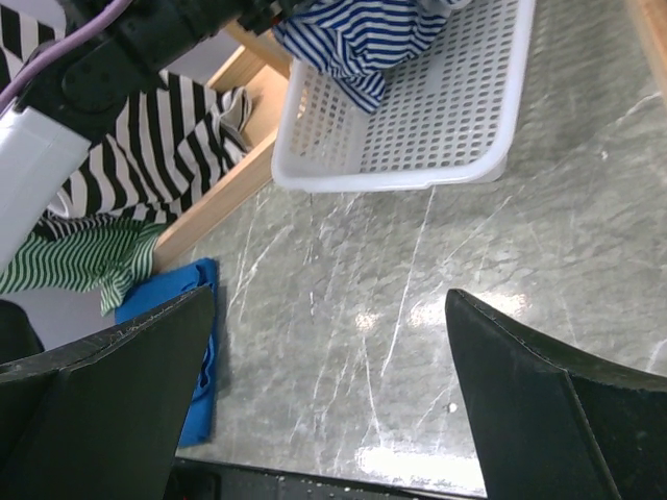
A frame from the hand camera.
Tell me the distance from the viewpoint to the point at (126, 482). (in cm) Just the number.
9.3

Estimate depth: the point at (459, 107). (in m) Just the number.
0.446

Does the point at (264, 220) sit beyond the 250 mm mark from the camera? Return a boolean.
True

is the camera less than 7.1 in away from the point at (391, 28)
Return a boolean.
False

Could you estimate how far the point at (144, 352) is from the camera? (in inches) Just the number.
3.9

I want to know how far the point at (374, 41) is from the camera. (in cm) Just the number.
41.0

